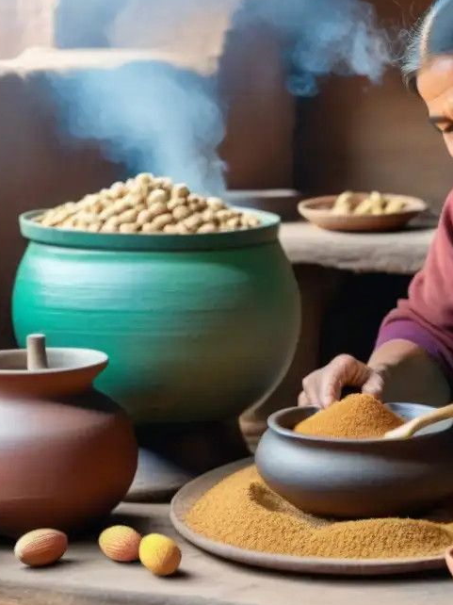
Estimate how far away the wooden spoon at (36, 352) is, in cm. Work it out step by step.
Opposite edges: (34, 333), (37, 370)
Real size across the line of sight ≈ 5.4 cm
Size in the image = sqrt((37 - 34)^2 + (370 - 333)^2) = 37 px
Focal length ≈ 1230 px
Depth = focal length * real size / size in the image = 1230 * 5.4 / 37 = 179.5 cm
